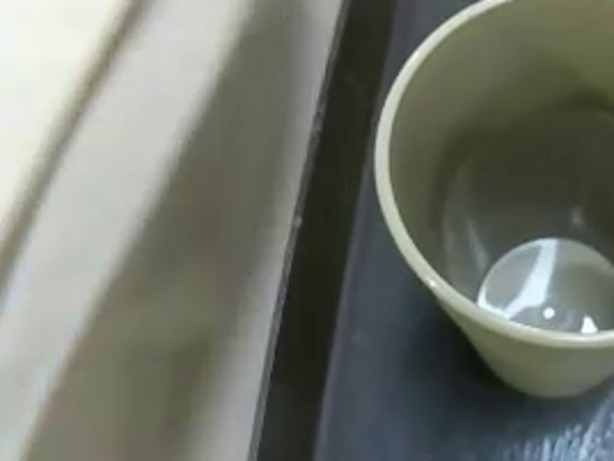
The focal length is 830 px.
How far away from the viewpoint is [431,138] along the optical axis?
0.708 feet

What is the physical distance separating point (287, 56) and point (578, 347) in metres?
0.26

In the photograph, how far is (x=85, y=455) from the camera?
13.60 inches

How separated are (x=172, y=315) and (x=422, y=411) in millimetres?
115

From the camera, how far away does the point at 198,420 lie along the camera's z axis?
0.34m

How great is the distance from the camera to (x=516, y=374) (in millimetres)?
271

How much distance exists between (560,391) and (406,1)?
0.648ft

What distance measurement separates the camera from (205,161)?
14.91 inches

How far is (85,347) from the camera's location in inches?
14.23

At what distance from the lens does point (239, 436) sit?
0.33 m

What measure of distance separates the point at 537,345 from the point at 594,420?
157 millimetres

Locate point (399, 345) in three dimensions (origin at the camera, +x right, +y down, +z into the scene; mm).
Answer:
(36, 45, 328)

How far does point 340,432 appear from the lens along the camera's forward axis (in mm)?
322

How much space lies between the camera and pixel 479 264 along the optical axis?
319 millimetres

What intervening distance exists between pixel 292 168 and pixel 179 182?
0.174ft

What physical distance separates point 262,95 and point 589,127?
18.2 centimetres

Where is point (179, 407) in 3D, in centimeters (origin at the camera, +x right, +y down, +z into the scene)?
(-5.5, 7.3, 34.3)

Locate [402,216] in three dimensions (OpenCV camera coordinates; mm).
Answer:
(21, -3, 186)
